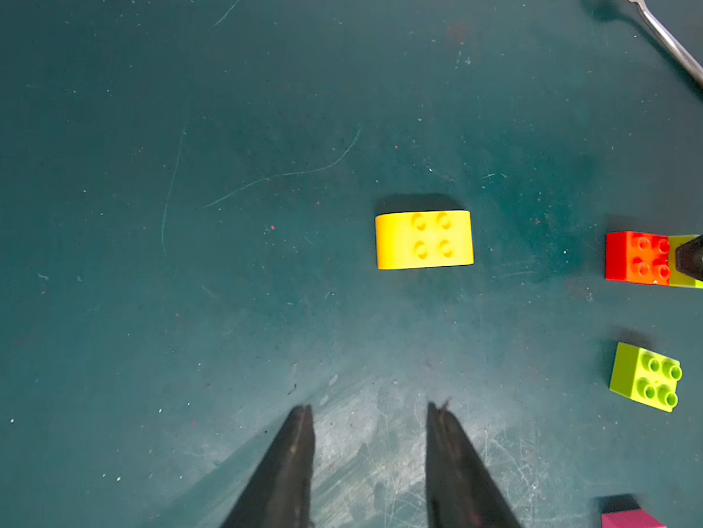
direction to move the yellow square brick at (420, 240) to reach the lime green square studded brick at (646, 374), left or right: right
Vertical direction of the lime green square studded brick at (646, 374) from the yellow square brick at (420, 240) in the frame: down
